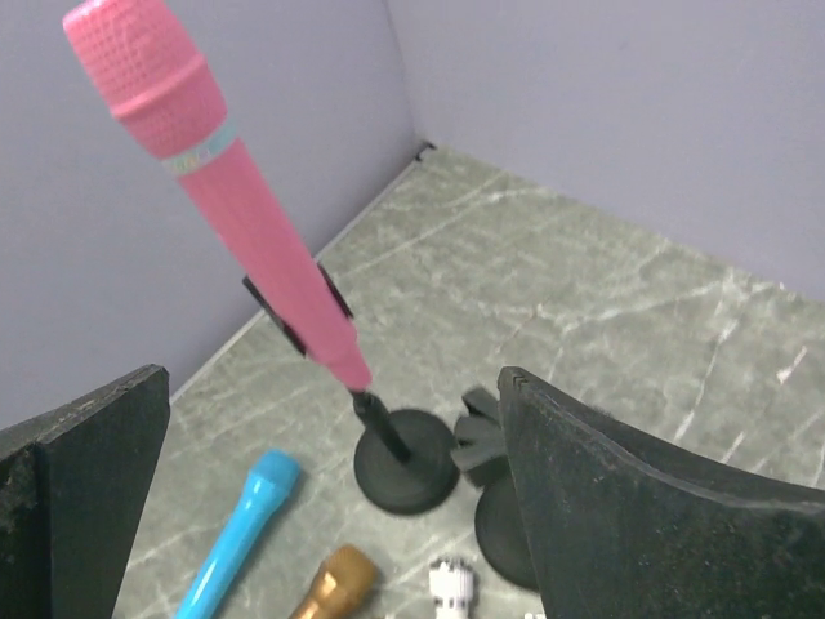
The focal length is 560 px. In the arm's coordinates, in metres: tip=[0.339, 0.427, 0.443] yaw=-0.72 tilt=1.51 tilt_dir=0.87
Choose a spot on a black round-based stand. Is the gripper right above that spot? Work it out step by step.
Black round-based stand: pixel (407, 486)
Where the gripper would land: (511, 613)
Offset right in the image: about -0.078 m
Offset up in the image: about 0.112 m
Image right, in the arm's axes = (cos(yaw), sin(yaw)) = (cos(-0.72), sin(-0.72)) = (0.752, -0.659)
Image up, in the arm's axes = (-sin(yaw), cos(yaw)) = (0.659, 0.752)
Move = offset right * image right + offset up * image up = -0.078 * (0.752, -0.659) + 0.112 * (0.659, 0.752) = (0.015, 0.136) m
New position = tip + move = (0.339, 0.427) + (0.015, 0.136) = (0.354, 0.563) m
Distance to move = sqrt(0.015^2 + 0.136^2) = 0.137 m
Lined up (within 0.02 m)? 0.137 >= 0.02, so no
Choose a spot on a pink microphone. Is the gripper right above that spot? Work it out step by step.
Pink microphone: pixel (142, 61)
Where the gripper would land: (511, 613)
Offset right in the image: about -0.062 m
Offset up in the image: about 0.124 m
Image right, in the arm's axes = (cos(yaw), sin(yaw)) = (cos(-0.72), sin(-0.72)) = (0.752, -0.659)
Image up, in the arm's axes = (-sin(yaw), cos(yaw)) = (0.659, 0.752)
Move = offset right * image right + offset up * image up = -0.062 * (0.752, -0.659) + 0.124 * (0.659, 0.752) = (0.035, 0.134) m
New position = tip + move = (0.339, 0.427) + (0.035, 0.134) = (0.374, 0.561) m
Distance to move = sqrt(0.035^2 + 0.134^2) = 0.138 m
Lined up (within 0.02 m)? 0.138 >= 0.02, so no
